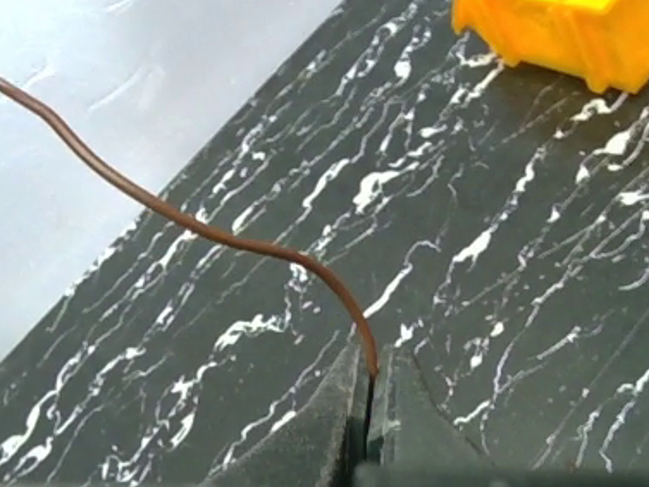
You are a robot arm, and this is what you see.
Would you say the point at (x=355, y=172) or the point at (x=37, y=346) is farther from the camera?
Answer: Between the point at (x=355, y=172) and the point at (x=37, y=346), the greater distance from the camera belongs to the point at (x=37, y=346).
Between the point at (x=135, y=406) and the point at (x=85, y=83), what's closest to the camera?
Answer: From the camera's viewpoint, the closer of the point at (x=135, y=406) and the point at (x=85, y=83) is the point at (x=135, y=406).
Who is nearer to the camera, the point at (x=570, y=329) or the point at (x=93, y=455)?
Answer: In the comparison between the point at (x=570, y=329) and the point at (x=93, y=455), the closer to the camera is the point at (x=570, y=329).
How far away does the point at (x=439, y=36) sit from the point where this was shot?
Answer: The point at (x=439, y=36) is at a depth of 64.8 cm.
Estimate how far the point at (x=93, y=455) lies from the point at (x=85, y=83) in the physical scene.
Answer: The 3D distance between the point at (x=85, y=83) and the point at (x=93, y=455) comes to 35.6 cm.
